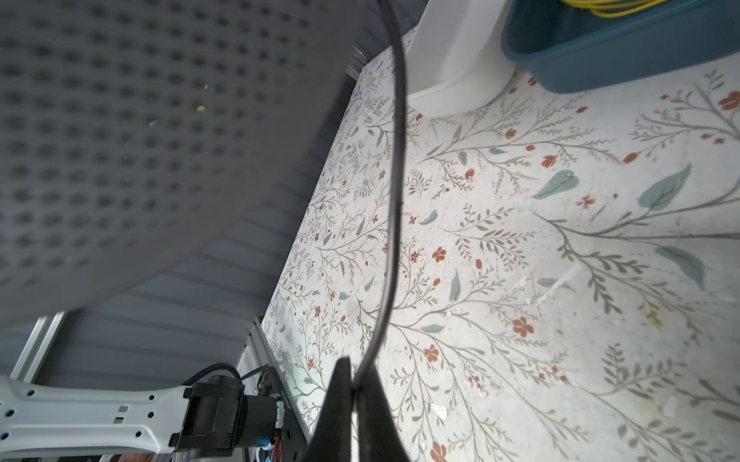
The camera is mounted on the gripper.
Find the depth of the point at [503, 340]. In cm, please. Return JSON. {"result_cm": 20.9}
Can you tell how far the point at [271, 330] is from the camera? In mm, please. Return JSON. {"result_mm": 585}
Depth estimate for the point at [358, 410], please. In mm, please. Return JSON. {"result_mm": 74}
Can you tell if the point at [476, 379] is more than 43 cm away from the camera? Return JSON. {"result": false}
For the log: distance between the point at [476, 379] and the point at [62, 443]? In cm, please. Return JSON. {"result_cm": 40.9}
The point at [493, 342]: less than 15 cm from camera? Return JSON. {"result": false}
